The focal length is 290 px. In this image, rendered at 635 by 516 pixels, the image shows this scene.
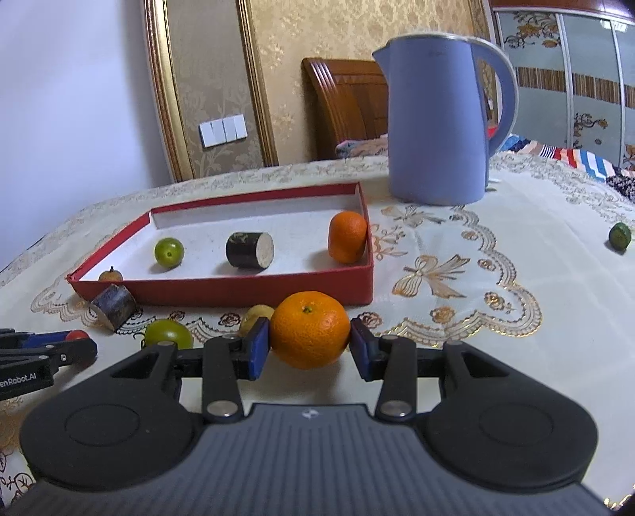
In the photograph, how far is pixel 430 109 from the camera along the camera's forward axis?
12.62 inches

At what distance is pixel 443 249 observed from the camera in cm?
26.5

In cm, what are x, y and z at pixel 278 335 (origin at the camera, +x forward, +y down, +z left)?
(12.8, 3.8, 1.3)

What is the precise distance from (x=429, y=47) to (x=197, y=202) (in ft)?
1.25

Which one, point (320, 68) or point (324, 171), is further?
point (320, 68)

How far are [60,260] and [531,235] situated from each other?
2.332 ft

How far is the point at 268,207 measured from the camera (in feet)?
1.28

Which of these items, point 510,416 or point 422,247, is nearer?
point 510,416

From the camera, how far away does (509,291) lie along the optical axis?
19.6 centimetres

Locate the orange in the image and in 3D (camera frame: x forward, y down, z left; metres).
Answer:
[308,328], at (0.125, 0.033, 0.000)

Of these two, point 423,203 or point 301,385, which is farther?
point 423,203

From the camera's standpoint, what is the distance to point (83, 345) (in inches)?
6.75

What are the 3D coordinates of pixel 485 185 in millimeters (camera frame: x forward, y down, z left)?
(377, -97, -264)

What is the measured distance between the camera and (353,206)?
0.37 meters

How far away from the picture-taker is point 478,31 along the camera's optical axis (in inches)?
71.36

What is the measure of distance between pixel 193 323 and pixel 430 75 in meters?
0.38

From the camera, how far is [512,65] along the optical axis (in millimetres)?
2264

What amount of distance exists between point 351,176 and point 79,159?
95.7cm
